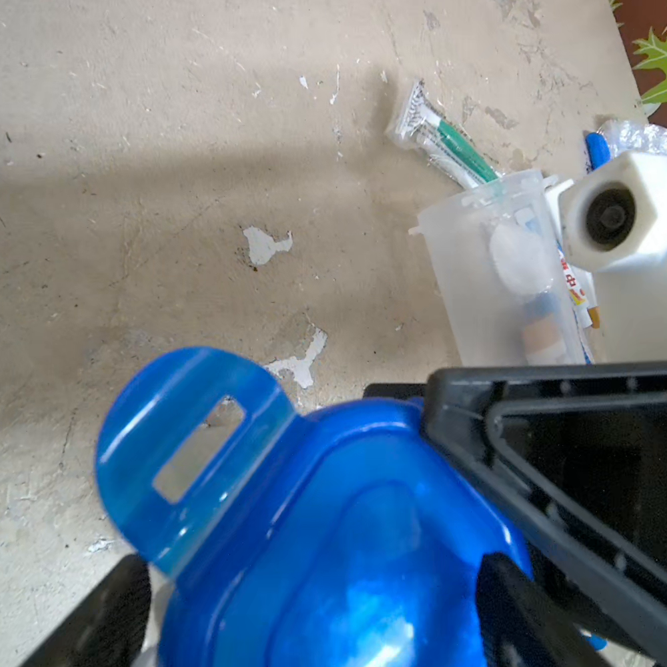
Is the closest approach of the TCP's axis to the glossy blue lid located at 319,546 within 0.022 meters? Yes.
